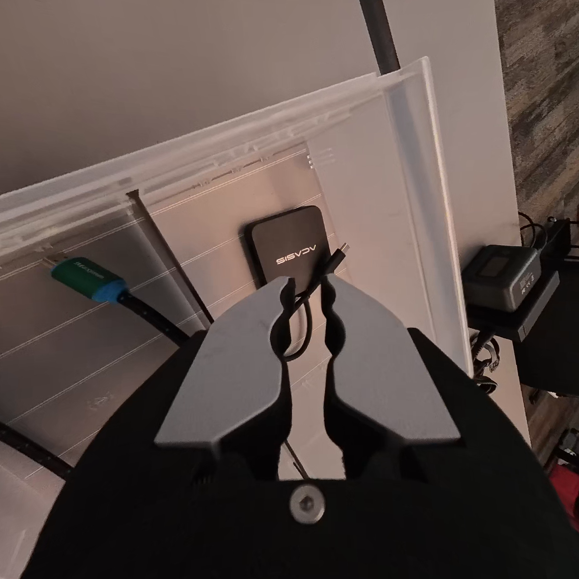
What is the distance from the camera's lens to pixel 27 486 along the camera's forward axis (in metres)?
0.185

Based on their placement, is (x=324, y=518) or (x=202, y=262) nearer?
(x=324, y=518)

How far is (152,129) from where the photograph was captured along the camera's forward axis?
0.600 ft

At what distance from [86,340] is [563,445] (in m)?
4.671

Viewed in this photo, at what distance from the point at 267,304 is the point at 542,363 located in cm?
89.2

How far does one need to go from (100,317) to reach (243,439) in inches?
6.28

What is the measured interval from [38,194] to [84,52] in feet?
0.420

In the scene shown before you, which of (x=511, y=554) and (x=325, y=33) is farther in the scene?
(x=325, y=33)

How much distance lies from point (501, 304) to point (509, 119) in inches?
69.44

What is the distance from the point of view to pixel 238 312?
10.4cm

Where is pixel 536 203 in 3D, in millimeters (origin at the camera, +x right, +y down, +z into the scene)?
(1596, -552, 1808)

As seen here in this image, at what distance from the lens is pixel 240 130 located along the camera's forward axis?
4.23 inches

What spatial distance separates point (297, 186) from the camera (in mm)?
232

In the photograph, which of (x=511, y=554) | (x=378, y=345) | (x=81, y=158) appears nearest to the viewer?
(x=511, y=554)

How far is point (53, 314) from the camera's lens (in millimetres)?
176

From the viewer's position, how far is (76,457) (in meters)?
0.195

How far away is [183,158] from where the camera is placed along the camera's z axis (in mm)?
106

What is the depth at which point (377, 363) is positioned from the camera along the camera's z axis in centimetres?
8.0

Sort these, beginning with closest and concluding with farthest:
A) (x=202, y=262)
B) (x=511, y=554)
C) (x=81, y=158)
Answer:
1. (x=511, y=554)
2. (x=81, y=158)
3. (x=202, y=262)

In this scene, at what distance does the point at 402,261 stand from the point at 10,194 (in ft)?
0.668

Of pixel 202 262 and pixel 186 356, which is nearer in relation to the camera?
pixel 186 356

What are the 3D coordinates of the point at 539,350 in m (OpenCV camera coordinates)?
(0.604, 0.148, 0.668)

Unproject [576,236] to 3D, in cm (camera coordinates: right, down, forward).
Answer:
(229.5, -42.0, 220.8)
